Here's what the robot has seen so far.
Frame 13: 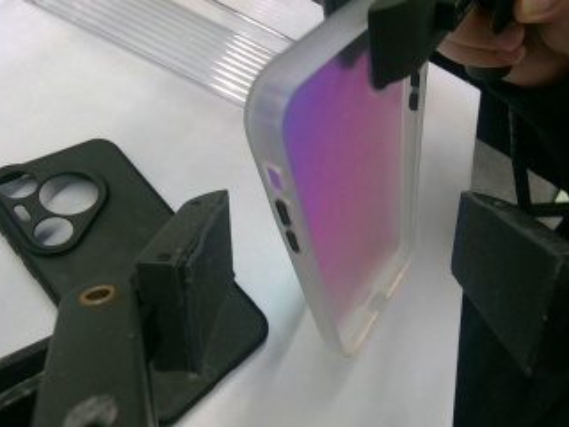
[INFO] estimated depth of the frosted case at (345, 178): 5.1 inches.
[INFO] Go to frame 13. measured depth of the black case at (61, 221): 8.5 inches.
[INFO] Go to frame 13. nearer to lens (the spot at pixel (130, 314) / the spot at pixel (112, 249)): The spot at pixel (130, 314).
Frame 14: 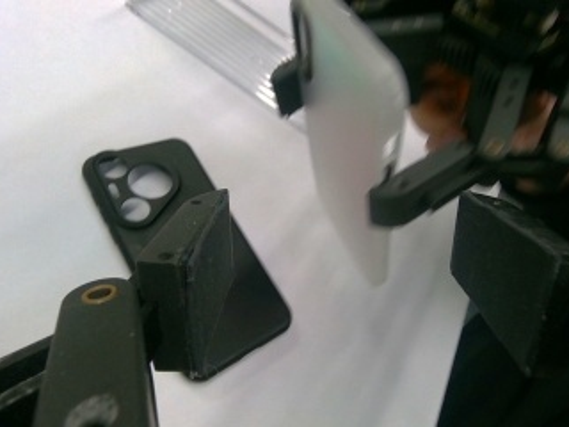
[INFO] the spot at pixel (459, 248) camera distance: 3.9 inches.
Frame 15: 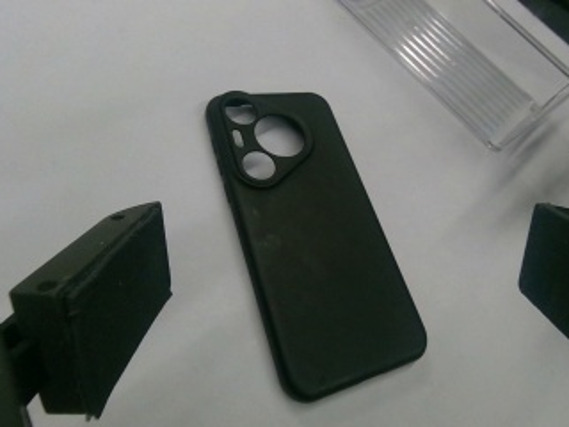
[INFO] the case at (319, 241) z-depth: 7.6 inches.
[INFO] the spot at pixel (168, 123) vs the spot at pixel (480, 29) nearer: The spot at pixel (168, 123).
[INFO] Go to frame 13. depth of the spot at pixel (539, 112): 8.9 inches.
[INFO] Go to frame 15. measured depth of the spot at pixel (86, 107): 8.1 inches.
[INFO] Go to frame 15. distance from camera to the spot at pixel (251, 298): 7.2 inches.
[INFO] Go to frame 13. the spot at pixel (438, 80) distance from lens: 17.3 inches.
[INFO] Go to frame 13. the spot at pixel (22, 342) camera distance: 7.3 inches.
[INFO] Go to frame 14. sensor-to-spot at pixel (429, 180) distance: 5.4 inches.
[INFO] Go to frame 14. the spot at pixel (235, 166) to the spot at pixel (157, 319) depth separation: 9.5 inches.
